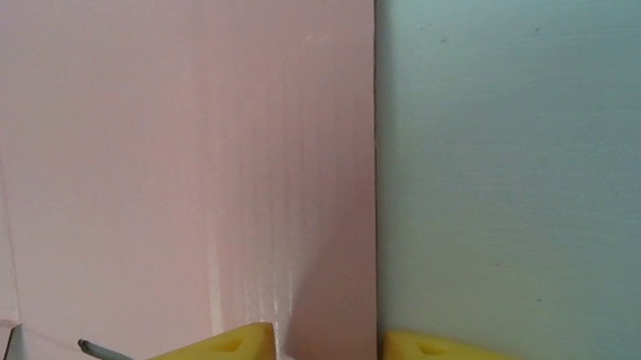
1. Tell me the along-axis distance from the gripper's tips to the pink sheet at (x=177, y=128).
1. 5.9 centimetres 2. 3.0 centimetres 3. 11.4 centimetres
2.
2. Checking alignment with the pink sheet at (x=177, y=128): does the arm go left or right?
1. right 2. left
2.
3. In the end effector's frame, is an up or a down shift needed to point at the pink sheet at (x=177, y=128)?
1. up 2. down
1.
